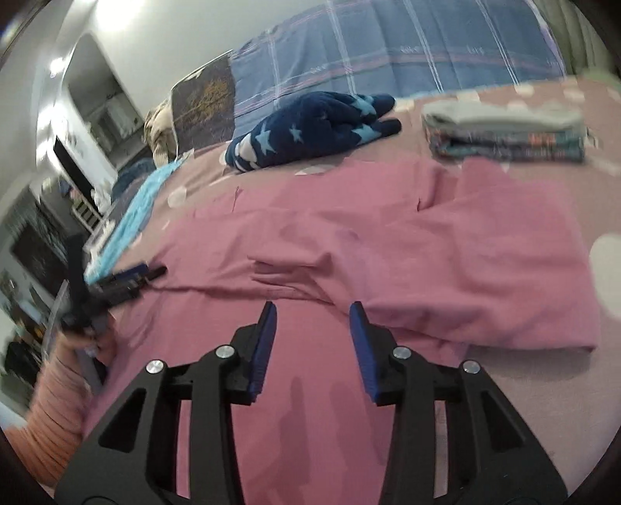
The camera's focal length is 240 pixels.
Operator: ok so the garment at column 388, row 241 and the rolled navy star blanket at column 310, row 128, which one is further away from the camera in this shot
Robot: the rolled navy star blanket
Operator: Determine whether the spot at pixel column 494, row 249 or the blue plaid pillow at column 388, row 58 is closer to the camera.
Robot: the spot at pixel column 494, row 249
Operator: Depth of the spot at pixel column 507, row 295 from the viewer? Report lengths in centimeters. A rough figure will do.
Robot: 10 centimeters
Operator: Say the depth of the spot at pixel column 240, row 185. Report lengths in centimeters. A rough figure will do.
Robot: 39 centimeters
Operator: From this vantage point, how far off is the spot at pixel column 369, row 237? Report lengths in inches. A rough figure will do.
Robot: 7 inches
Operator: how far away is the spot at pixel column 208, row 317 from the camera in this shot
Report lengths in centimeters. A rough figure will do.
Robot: 20 centimeters
